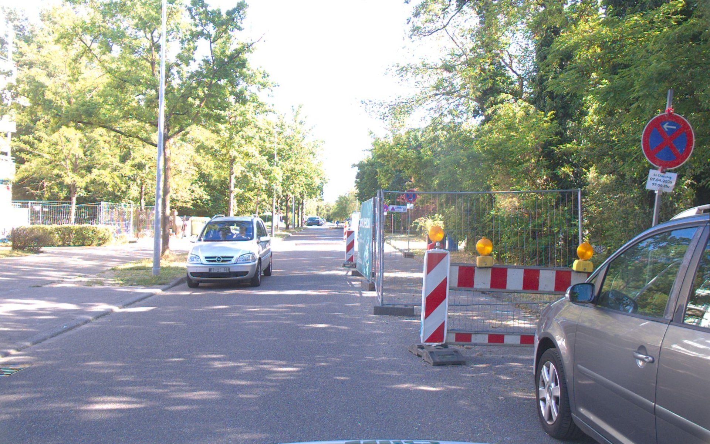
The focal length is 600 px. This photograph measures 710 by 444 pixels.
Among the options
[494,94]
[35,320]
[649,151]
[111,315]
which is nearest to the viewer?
[649,151]

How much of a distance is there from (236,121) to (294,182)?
2617 cm

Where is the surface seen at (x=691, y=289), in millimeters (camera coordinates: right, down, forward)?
(1671, 342, 3019)

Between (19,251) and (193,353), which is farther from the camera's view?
(19,251)

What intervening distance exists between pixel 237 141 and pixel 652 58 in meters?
23.9

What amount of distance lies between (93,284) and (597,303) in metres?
12.3

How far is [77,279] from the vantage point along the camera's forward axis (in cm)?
1419

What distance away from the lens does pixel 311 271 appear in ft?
59.9

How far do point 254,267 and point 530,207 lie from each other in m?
7.68

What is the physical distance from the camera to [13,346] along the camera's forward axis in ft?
23.7

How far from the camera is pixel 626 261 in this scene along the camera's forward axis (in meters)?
3.75

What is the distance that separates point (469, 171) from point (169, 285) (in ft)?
30.3

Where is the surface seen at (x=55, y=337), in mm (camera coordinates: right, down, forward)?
(-4126, 1534, 8060)

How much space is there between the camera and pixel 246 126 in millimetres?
32040

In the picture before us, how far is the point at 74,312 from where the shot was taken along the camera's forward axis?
999cm

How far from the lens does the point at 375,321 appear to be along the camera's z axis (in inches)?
365

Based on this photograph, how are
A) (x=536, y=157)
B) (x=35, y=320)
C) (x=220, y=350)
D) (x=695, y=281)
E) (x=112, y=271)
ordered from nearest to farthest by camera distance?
(x=695, y=281)
(x=220, y=350)
(x=35, y=320)
(x=536, y=157)
(x=112, y=271)

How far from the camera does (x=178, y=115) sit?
72.0ft

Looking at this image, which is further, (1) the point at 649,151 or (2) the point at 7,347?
(2) the point at 7,347

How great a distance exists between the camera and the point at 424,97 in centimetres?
2439

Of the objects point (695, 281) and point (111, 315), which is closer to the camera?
point (695, 281)

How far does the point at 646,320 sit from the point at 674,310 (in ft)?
0.61

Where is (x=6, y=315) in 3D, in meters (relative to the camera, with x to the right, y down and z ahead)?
(-5.54, 1.44, 9.34)
